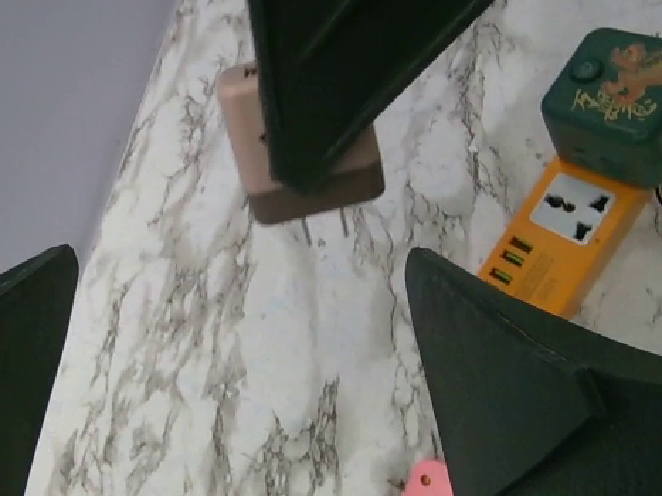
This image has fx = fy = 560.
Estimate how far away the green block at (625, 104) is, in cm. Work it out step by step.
Physical size: about 7.3 cm
Edges: (600, 174), (651, 37)
Size in pixels = sqrt((651 - 600)^2 + (174 - 37)^2) = 146 px
Depth = focal length * physical size / size in pixels = 560 * 7.3 / 146 = 28.0 cm
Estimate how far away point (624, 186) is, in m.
0.304
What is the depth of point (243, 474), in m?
0.406
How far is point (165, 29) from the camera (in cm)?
69.4
